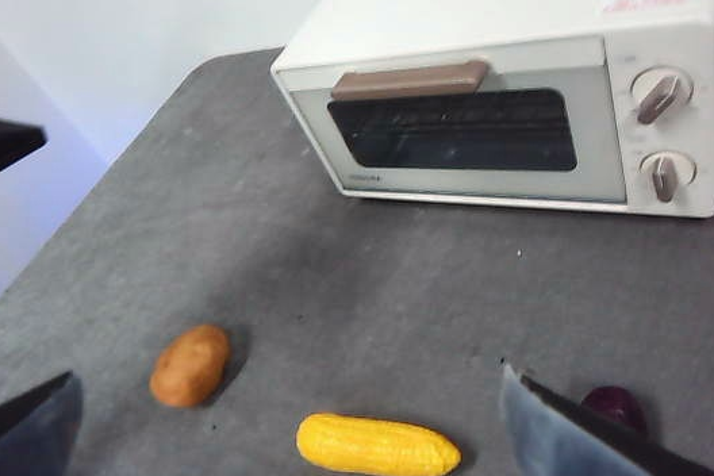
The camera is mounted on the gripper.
In the wrist camera image, what side-to-side and up-down translation aligns the tool tip with the corn?
1.8in right, 8.9in down

How much approach distance remains between the fingertips and the corn?
about 10.8in

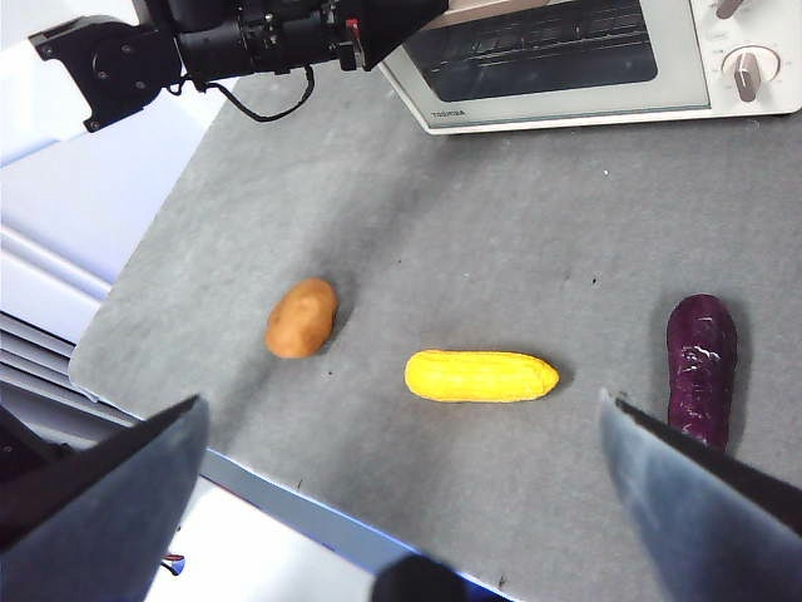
How much approach distance remains between the fingertips and the corn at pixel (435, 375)?
about 11.9in

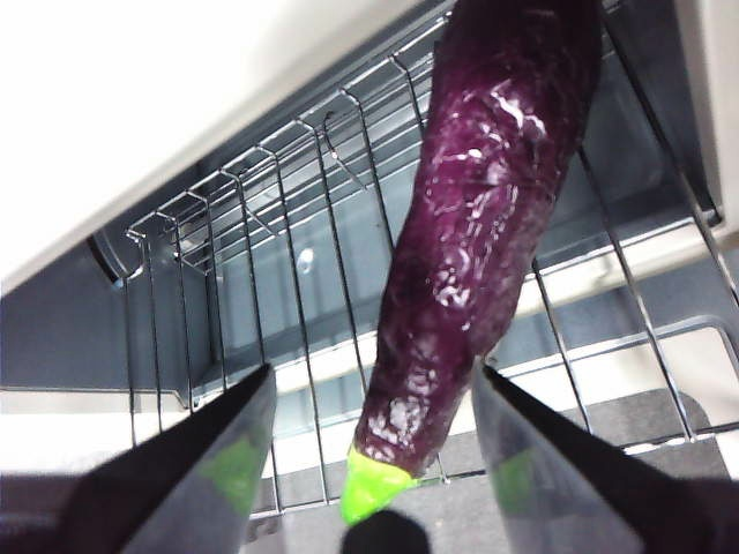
How much approach distance remains between the fingertips and the eggplant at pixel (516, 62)?
about 0.6in

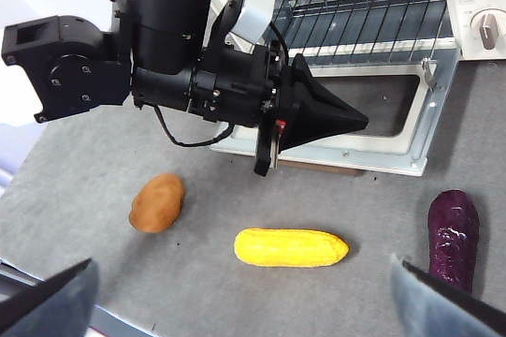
How much approach distance remains between the fingertips and the corn?
about 11.1in

